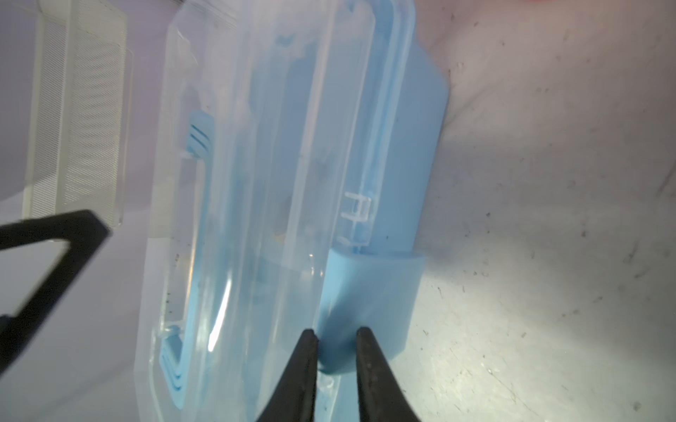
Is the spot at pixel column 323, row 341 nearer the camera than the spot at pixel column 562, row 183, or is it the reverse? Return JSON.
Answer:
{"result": "spot at pixel column 323, row 341"}
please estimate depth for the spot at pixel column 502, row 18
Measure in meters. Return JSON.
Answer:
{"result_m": 0.136}
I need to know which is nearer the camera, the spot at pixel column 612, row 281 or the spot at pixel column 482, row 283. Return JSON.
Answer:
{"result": "spot at pixel column 612, row 281"}
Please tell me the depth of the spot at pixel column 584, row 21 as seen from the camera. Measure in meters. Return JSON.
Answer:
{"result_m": 0.113}
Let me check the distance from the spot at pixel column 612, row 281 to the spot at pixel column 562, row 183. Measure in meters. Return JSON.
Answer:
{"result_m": 0.044}
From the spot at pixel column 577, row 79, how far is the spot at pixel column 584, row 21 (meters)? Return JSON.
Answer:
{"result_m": 0.026}
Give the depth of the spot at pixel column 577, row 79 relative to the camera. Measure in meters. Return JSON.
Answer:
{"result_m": 0.114}
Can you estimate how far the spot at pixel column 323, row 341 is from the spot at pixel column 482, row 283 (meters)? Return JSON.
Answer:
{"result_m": 0.103}
